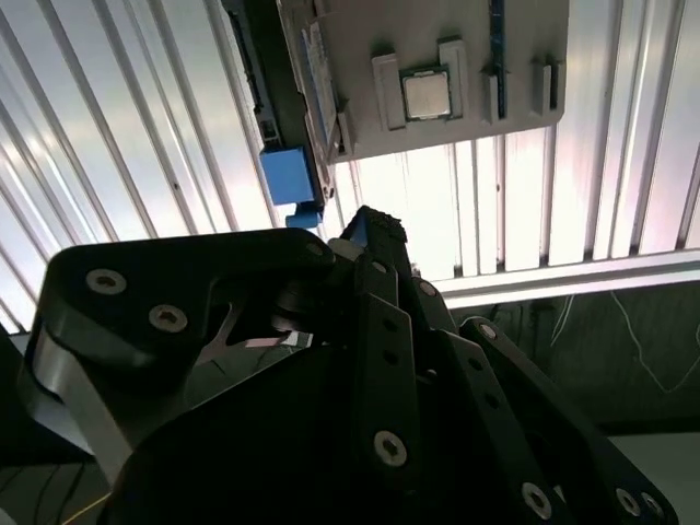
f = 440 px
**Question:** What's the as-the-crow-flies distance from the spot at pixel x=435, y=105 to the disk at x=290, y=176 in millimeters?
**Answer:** 165 millimeters

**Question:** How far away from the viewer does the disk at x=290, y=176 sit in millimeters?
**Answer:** 204 millimeters

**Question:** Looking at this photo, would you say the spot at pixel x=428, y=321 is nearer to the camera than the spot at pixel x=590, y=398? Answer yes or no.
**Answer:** yes

